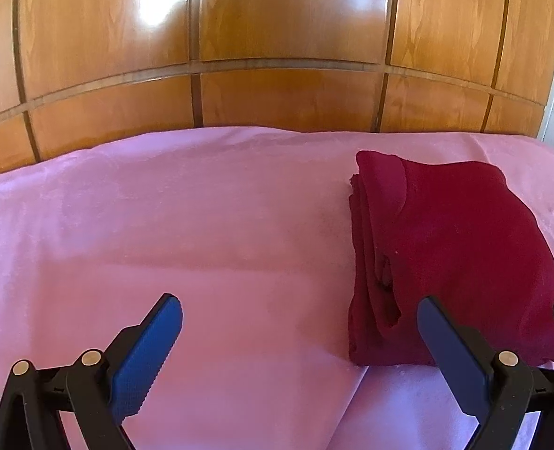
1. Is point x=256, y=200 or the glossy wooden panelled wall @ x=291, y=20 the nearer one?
point x=256, y=200
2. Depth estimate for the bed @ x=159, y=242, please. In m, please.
about 0.279 m
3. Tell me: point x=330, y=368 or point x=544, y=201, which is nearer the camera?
point x=330, y=368
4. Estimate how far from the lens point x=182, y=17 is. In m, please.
about 0.393 m
